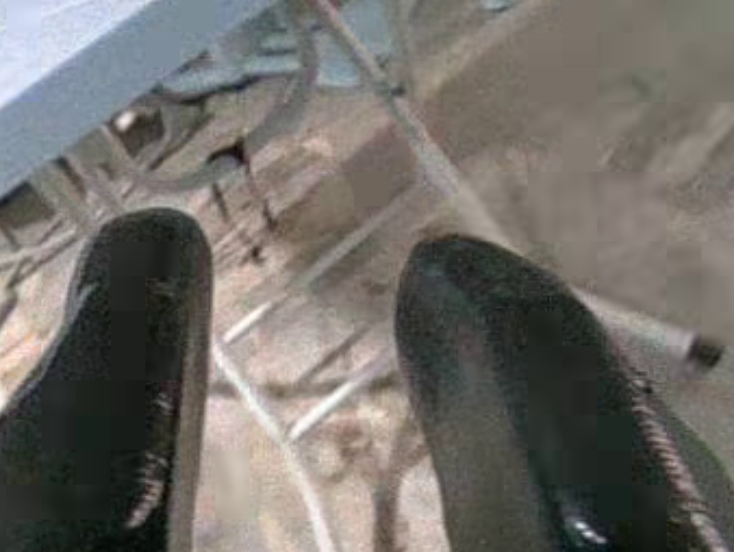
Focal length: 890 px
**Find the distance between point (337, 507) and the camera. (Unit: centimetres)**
~109.4 cm.

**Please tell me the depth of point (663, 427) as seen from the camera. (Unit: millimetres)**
~72 mm.

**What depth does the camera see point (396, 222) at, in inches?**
~55.4 in.

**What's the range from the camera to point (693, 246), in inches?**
~44.4 in.

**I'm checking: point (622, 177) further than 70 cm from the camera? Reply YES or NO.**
YES.

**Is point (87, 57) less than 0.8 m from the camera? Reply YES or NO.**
YES.

